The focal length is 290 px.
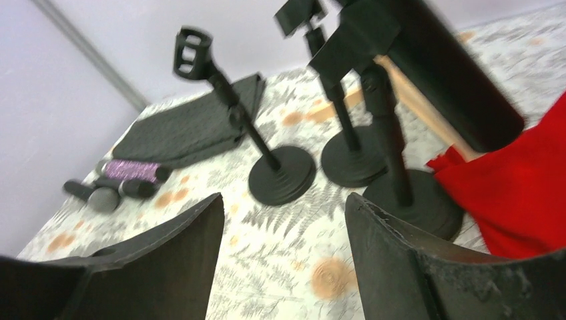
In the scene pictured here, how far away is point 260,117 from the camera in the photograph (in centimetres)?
59.8

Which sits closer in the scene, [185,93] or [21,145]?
[21,145]

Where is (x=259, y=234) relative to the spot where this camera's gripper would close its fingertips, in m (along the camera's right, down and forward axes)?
(-0.036, 0.079, 0.247)

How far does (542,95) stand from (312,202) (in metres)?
0.318

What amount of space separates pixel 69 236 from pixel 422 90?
2.358ft

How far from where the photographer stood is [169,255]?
81mm

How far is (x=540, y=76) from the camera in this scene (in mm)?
375

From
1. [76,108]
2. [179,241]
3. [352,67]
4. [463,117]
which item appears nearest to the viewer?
[179,241]

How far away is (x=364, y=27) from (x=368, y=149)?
0.795 ft

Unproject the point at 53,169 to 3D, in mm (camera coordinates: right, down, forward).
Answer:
(-604, 15, 743)

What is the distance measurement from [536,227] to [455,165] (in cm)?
9.3

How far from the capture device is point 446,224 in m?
0.286

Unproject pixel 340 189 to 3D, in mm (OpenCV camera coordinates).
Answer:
(74, 35, 389)

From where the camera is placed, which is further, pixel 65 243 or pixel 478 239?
pixel 65 243

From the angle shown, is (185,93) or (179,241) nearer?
(179,241)

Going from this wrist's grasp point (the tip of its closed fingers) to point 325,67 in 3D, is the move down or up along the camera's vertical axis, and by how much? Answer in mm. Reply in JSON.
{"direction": "up", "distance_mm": 87}

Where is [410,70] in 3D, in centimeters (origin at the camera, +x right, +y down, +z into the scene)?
(7.4, -5.5, 16.9)

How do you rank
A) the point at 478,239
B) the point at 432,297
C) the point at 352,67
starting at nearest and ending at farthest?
the point at 432,297, the point at 352,67, the point at 478,239

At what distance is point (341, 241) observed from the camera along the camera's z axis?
0.337m

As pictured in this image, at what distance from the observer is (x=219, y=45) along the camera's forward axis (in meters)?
0.708

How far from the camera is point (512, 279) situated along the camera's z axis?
0.043 meters

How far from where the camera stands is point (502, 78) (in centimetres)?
39.9

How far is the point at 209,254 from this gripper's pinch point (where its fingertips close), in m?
0.046

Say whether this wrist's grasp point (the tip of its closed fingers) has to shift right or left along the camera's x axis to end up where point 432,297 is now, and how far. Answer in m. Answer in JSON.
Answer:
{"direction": "right", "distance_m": 0.032}

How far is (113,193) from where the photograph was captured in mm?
589

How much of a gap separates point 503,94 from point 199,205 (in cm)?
17.9

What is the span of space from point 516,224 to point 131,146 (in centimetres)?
73.9
